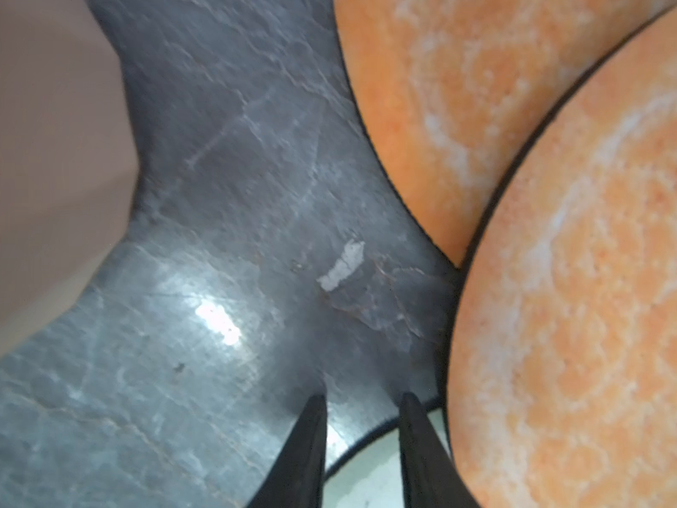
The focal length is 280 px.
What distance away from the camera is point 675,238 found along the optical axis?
8.5 centimetres

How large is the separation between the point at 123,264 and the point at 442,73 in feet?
0.355

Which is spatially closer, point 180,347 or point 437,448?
point 437,448

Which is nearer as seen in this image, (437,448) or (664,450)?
(437,448)

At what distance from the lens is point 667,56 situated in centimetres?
7.2

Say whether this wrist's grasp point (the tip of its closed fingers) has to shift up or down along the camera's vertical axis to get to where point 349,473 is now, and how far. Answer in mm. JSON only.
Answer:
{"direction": "down", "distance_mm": 23}

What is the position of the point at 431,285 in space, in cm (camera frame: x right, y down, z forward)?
(3.1, 1.0, 9.2)

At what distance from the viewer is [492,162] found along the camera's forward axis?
8.2 cm

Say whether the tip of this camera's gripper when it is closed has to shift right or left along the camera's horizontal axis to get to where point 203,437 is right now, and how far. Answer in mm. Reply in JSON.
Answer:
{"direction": "left", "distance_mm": 51}

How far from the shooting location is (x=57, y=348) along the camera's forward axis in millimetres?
94

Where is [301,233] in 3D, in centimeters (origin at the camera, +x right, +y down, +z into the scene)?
(-1.1, -0.6, 9.0)

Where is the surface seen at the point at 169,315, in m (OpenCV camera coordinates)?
(-0.052, 0.018, 0.093)

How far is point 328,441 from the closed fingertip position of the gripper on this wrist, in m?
0.015

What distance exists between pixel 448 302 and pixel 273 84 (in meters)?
0.083

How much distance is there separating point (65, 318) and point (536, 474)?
0.161m

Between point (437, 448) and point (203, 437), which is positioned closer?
point (437, 448)

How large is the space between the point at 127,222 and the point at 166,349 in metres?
0.038

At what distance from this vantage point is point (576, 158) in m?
0.077

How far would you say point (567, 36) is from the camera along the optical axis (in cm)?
7.6

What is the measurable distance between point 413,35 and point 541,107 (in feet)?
0.138

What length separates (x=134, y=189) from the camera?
8.6cm

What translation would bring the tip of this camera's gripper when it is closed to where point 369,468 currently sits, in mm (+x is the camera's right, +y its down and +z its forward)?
(6, 22, 6)

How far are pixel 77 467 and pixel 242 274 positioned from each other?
0.272 feet

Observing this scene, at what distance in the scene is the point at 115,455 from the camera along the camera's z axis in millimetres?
101

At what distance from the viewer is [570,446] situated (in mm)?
95
